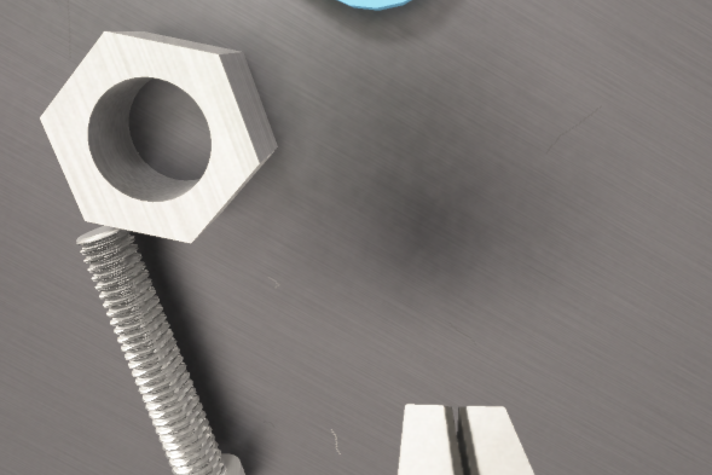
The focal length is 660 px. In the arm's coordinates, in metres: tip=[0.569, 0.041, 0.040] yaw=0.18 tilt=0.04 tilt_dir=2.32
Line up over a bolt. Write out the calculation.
Bolt: pixel (155, 358)
Spot straight below the gripper: (437, 333)
Gap right in the picture ≈ -0.063 m
Gap up in the picture ≈ -0.002 m
Picture right, in the arm's axes = (cos(yaw), sin(yaw)) = (cos(0.18), sin(0.18)) = (0.984, 0.179)
Picture up, in the arm's axes = (-sin(yaw), cos(yaw)) = (-0.179, 0.984)
Move = gap right × picture right + gap up × picture up = -0.063 × (0.984, 0.179) + (-0.002) × (-0.179, 0.984) = (-0.062, -0.013) m
Goal = tip + move = (0.569, 0.041) + (-0.062, -0.013) = (0.507, 0.028) m
Distance to move = √((-0.062)² + (-0.013)²) = 0.063 m
Already lined up (within 0.02 m)? 0.063 ≥ 0.02, so no
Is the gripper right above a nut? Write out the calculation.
Nut: pixel (111, 152)
Spot straight below the gripper: (437, 333)
Gap right in the picture ≈ -0.071 m
Gap up in the picture ≈ 0.044 m
Picture right, in the arm's axes = (cos(yaw), sin(yaw)) = (cos(0.18), sin(0.18)) = (0.984, 0.179)
Picture up, in the arm's axes = (-sin(yaw), cos(yaw)) = (-0.179, 0.984)
Move = gap right × picture right + gap up × picture up = -0.071 × (0.984, 0.179) + 0.044 × (-0.179, 0.984) = (-0.078, 0.031) m
Goal = tip + move = (0.569, 0.041) + (-0.078, 0.031) = (0.491, 0.072) m
Distance to move = √((-0.078)² + 0.031²) = 0.084 m
Lined up (within 0.02 m)? 0.084 ≥ 0.02, so no
